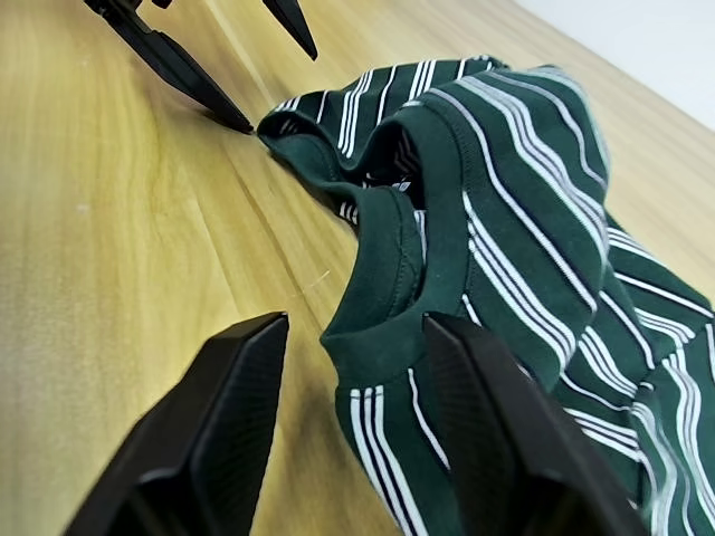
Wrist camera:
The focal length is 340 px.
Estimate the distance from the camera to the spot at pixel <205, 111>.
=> 203 mm
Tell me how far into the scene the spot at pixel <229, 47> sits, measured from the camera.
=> 252 mm
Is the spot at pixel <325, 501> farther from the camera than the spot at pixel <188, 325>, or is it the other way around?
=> The spot at pixel <188, 325>
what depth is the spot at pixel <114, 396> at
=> 111 mm
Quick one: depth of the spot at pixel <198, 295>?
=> 138 mm
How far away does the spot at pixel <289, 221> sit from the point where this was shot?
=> 169 mm
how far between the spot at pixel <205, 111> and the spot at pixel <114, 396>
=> 169 mm
